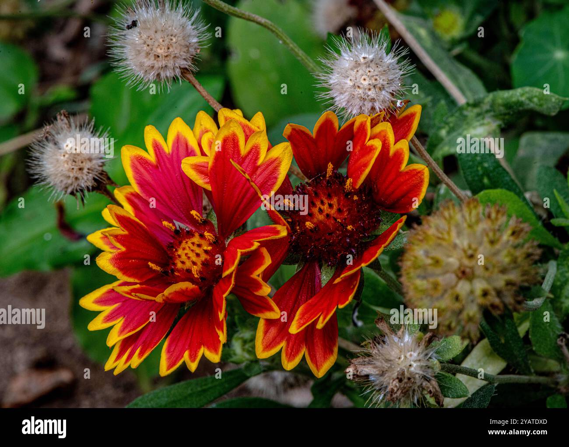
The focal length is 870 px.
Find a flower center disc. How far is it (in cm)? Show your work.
Location: (333, 219)
Edge pixels: (307, 258), (362, 185)
Span in the image = sqrt((362 - 307)**2 + (258 - 185)**2) = 91 px
Physical span ~ 2.3 cm
Depth = focal length * physical span / span in the image = 870 * 2.3 / 91 = 22.0 cm
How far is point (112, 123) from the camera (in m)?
0.338
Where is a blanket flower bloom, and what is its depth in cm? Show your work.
Location: (337, 226)
Edge pixels: (285, 367), (383, 112)
Span in the image = sqrt((383 - 285)**2 + (367 - 112)**2) = 273 px
Physical span ~ 6.9 cm
Depth = focal length * physical span / span in the image = 870 * 6.9 / 273 = 22.0 cm
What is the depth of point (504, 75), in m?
0.330
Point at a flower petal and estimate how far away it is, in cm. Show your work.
Location: (164, 172)
Edge pixels: (149, 126), (184, 223)
Span in the image = sqrt((184 - 149)**2 + (223 - 126)**2) = 103 px
Physical span ~ 2.8 cm
Depth = focal length * physical span / span in the image = 870 * 2.8 / 103 = 23.7 cm
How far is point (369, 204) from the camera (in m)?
0.223
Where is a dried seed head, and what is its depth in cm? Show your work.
Location: (468, 265)
Edge pixels: (405, 297), (529, 229)
Span in the image = sqrt((529 - 405)**2 + (297 - 229)**2) = 141 px
Physical span ~ 3.0 cm
Depth = focal length * physical span / span in the image = 870 * 3.0 / 141 = 18.5 cm
